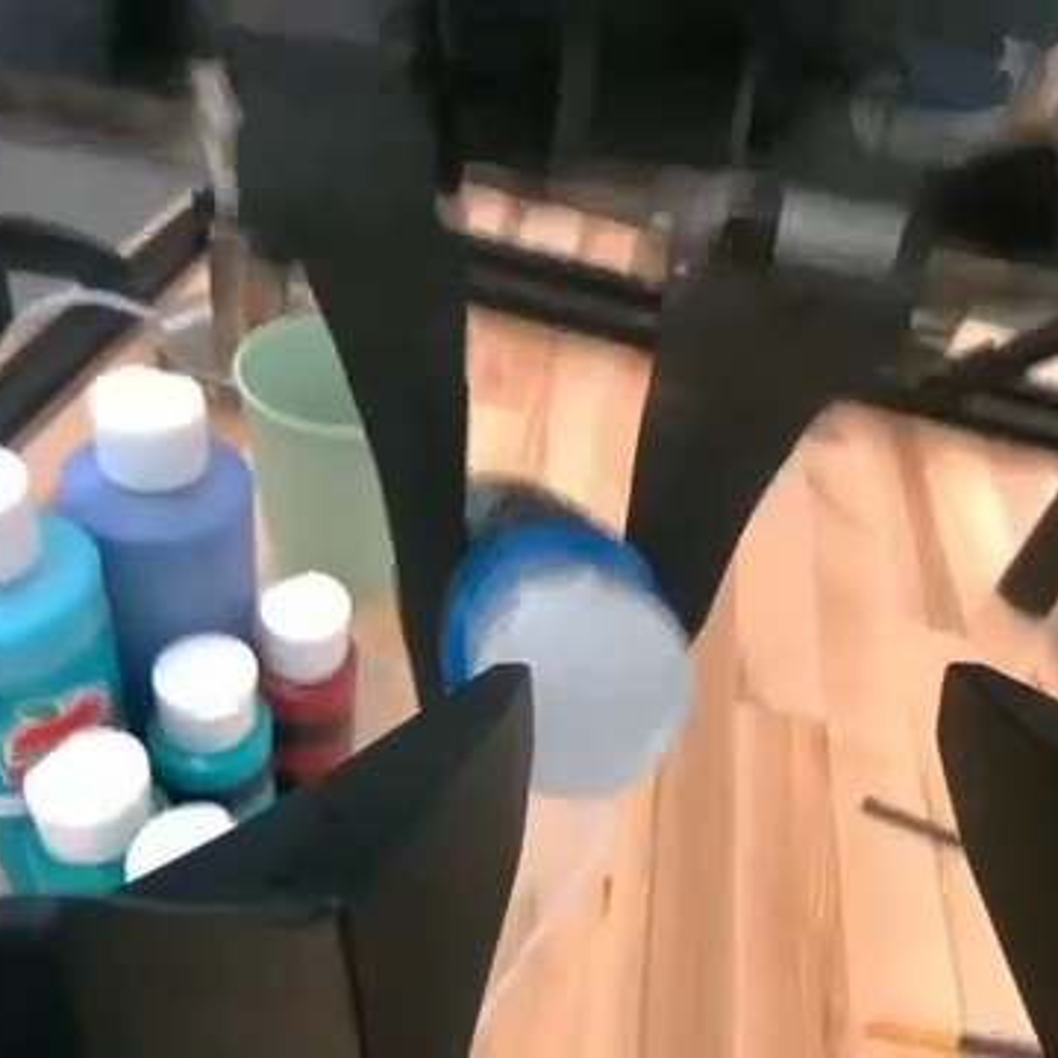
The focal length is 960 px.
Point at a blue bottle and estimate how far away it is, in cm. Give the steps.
Position in the image: (154, 489)
Endpoints: (110, 371), (203, 631)
Apparent size = sqrt((203 - 110)^2 + (631 - 371)^2) = 276 px
Real size: about 7.5 cm
Distance from the camera = focal length * real size / apparent size = 960 * 7.5 / 276 = 26.1 cm
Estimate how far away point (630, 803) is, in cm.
38.6
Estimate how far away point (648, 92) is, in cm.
11.9
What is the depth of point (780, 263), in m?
0.125
